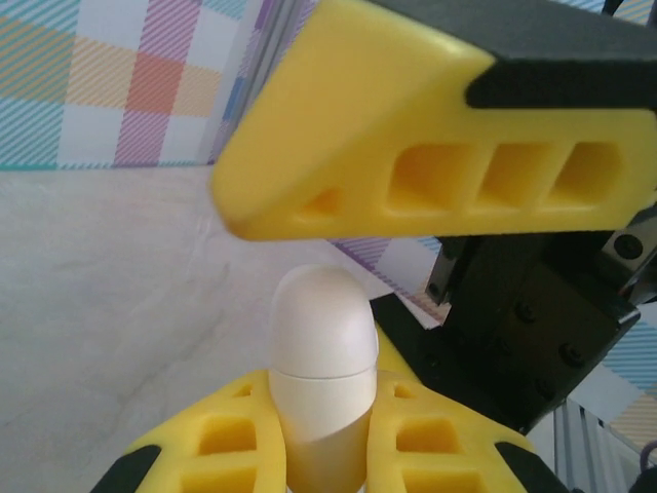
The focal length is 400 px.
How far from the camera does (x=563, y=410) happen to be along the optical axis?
0.594 meters

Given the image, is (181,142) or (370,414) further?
(181,142)

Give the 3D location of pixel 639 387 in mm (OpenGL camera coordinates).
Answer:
(467, -206, -589)

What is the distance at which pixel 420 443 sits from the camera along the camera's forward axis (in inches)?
2.69

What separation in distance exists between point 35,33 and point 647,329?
87.8cm

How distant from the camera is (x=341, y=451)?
0.225 ft

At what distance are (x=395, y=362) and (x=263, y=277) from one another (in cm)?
41.6

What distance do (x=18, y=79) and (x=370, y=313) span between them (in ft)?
1.889

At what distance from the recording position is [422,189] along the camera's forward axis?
0.183 feet

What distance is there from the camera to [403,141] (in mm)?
45

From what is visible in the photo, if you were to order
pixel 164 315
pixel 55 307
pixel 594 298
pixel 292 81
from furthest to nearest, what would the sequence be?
pixel 164 315, pixel 55 307, pixel 594 298, pixel 292 81

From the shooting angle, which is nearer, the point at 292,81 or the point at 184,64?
the point at 292,81

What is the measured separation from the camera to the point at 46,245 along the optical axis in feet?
1.335

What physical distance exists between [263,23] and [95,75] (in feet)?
1.076

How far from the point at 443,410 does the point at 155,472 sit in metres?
0.046

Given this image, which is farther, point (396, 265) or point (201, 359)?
point (396, 265)

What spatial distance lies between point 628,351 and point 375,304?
0.627 m

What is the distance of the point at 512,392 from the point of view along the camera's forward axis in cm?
12.2

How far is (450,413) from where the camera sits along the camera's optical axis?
2.68 inches

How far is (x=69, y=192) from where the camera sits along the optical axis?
0.501 m

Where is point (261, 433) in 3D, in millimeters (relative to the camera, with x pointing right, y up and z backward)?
(-10, -29, -63)

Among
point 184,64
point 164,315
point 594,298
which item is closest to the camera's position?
point 594,298

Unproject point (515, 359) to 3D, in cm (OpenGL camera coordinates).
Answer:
(5.7, -3.3, -11.9)
